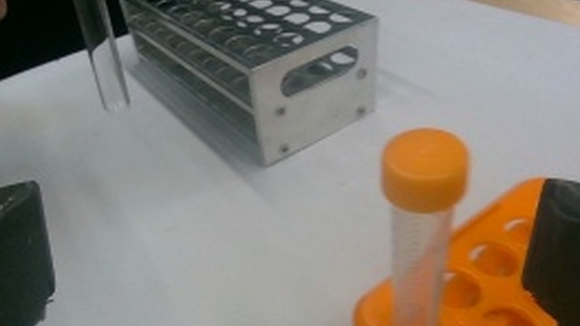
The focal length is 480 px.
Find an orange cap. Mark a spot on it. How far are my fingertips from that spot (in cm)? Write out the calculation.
Where the fingertips would meet: pixel (290, 228), depth ≈ 11.2 cm
Orange cap: pixel (426, 153), depth ≈ 11.7 cm
Forward = object depth − fingertip depth = 11.7 − 11.2 = 0.5 cm
Right of the fingertips ≈ 3.4 cm
Down from the fingertips ≈ -1.8 cm
Distance = √(forward² + right² + down²) = √(0.5² + 3.4² + (-1.8)²) = 3.9 cm
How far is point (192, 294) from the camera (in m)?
0.26
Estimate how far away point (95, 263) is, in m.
0.29
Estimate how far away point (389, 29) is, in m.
0.46
